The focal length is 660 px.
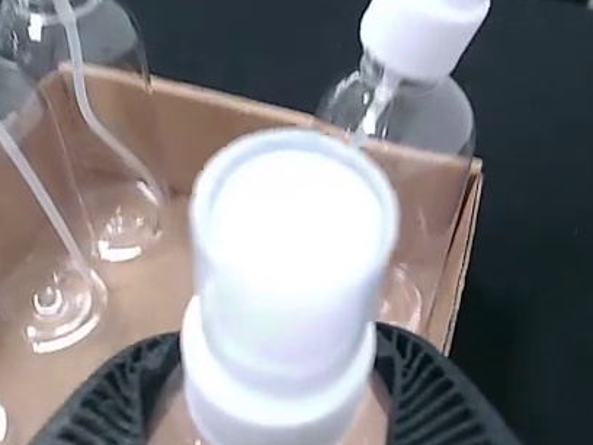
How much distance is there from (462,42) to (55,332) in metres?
0.156

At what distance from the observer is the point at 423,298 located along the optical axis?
0.217 m

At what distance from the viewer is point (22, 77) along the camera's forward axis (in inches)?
6.40

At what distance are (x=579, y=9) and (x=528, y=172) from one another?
11.9 centimetres

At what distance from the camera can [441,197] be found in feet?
0.555

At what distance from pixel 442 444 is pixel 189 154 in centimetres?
16.7

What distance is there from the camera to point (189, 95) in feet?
0.731

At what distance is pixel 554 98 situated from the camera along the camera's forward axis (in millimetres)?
288

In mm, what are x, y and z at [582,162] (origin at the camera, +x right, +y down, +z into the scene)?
(115, -24, 265)

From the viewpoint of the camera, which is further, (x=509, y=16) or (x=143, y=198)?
(x=509, y=16)

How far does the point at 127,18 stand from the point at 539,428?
173mm

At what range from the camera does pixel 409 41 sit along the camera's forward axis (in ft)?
0.444

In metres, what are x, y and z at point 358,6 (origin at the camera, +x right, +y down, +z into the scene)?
(0.031, -0.107, 0.329)

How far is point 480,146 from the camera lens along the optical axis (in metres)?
0.270

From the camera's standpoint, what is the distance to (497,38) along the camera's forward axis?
31.4 centimetres

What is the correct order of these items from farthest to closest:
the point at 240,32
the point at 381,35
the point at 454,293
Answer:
the point at 240,32 → the point at 454,293 → the point at 381,35

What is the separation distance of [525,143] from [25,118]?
193 mm

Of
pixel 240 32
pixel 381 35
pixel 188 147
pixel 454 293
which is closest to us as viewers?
pixel 381 35

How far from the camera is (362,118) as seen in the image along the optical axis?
0.156 metres

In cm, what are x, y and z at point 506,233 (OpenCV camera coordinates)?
(7.8, 0.4, 24.3)

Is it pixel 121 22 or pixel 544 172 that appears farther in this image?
pixel 544 172

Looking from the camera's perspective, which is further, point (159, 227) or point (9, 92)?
point (159, 227)

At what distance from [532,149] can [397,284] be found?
9.5 centimetres
